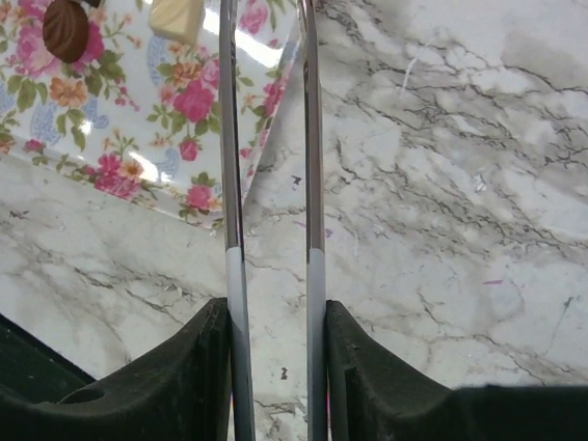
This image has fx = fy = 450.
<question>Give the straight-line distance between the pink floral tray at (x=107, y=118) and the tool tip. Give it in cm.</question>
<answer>21.5</answer>
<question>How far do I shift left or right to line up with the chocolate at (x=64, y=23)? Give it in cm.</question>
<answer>left by 13.5</answer>
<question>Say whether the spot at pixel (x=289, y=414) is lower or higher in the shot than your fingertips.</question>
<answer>lower</answer>
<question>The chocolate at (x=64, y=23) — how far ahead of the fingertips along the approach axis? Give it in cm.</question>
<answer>20.0</answer>
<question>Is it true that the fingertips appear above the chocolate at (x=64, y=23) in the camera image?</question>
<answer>no</answer>
